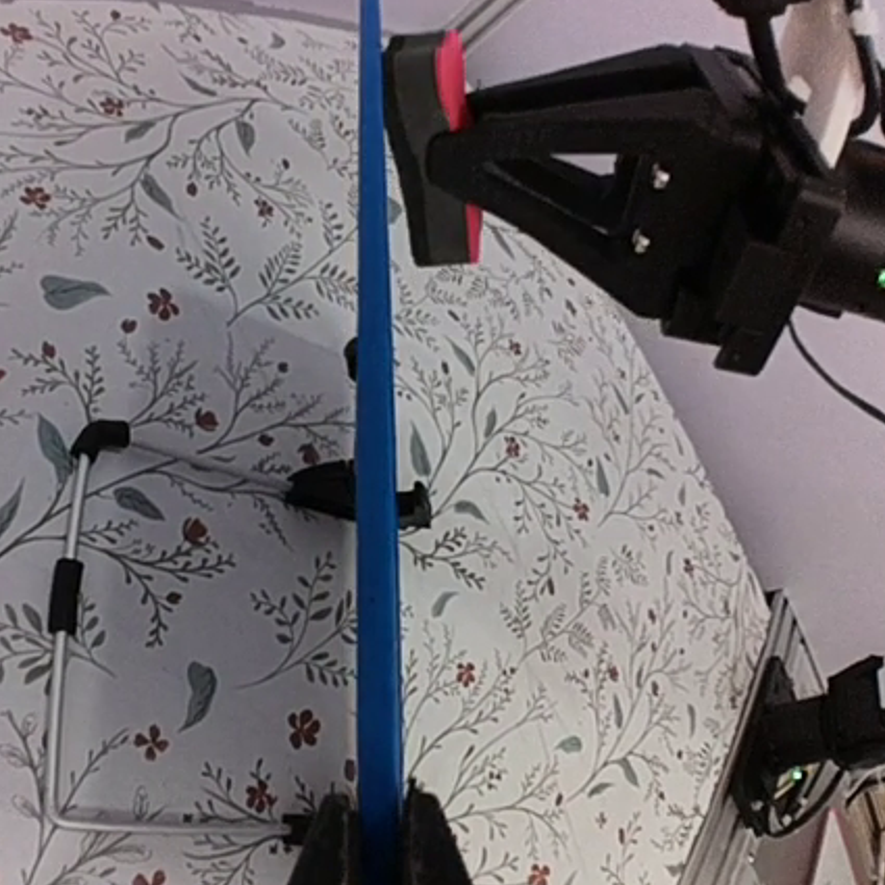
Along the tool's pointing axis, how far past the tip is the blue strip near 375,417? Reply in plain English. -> The blue strip near 375,417: 0.042 meters.
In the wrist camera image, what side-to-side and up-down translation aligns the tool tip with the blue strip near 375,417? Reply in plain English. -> Translate 0.001 meters to the left and 0.045 meters up.
